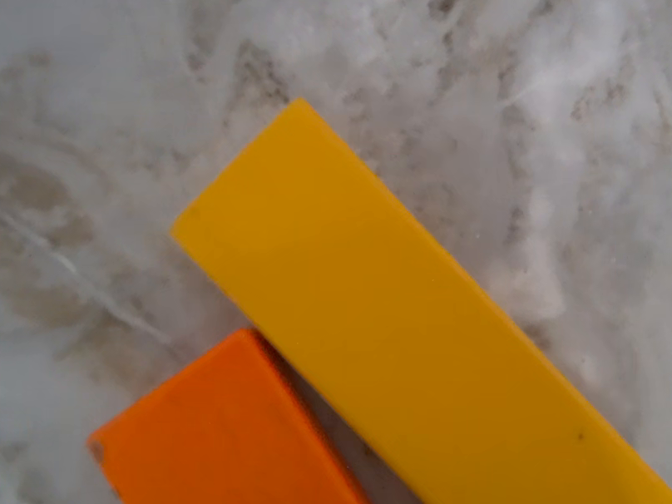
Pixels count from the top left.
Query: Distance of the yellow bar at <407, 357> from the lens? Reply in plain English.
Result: 8.4 cm or so.
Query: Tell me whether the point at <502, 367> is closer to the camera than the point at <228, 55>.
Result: Yes
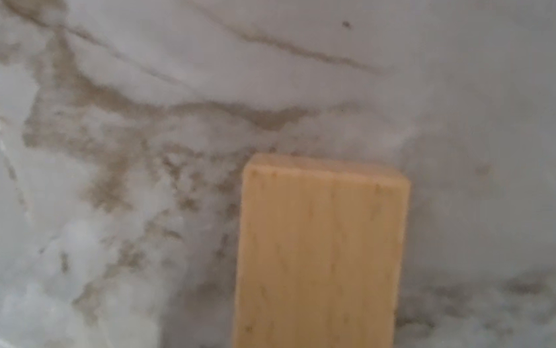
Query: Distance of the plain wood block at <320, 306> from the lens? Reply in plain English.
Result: 8.4 cm or so.
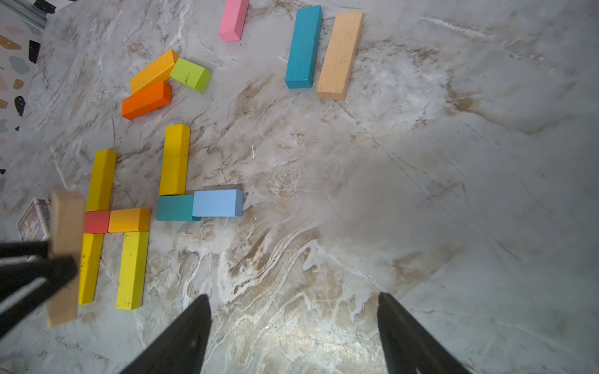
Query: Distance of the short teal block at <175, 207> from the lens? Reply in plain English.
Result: 25.9 cm or so.
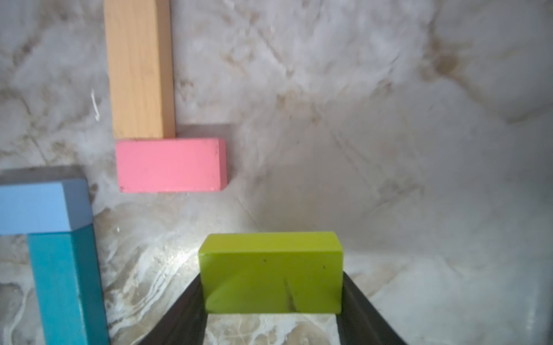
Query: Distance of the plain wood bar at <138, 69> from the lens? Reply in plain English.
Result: 10.7 cm or so.
